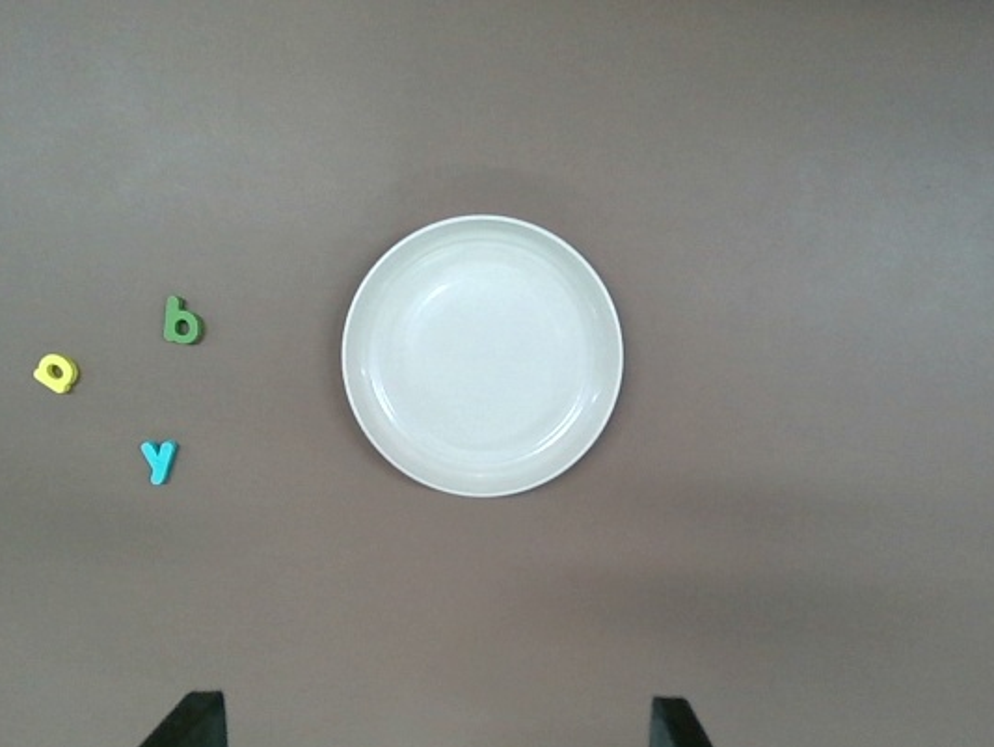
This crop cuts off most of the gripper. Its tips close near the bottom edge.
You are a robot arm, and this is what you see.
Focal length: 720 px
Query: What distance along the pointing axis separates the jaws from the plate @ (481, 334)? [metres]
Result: Approximately 0.376m.
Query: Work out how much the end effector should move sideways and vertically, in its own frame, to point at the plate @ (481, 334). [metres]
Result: Right 0.006m, then up 0.101m.
